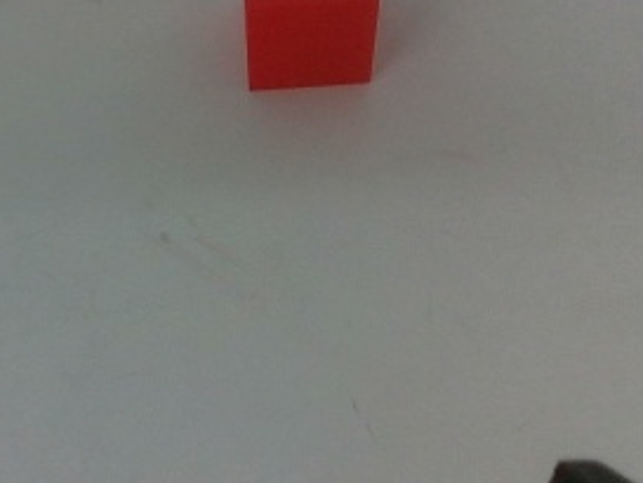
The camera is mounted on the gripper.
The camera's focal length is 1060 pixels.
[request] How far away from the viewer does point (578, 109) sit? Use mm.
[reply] 438
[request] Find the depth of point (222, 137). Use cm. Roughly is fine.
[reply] 43
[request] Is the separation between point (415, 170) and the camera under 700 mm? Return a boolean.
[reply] true
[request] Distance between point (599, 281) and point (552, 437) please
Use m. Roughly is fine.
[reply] 0.06
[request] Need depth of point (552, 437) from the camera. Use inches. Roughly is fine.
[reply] 14
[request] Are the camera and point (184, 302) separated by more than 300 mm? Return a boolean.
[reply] true
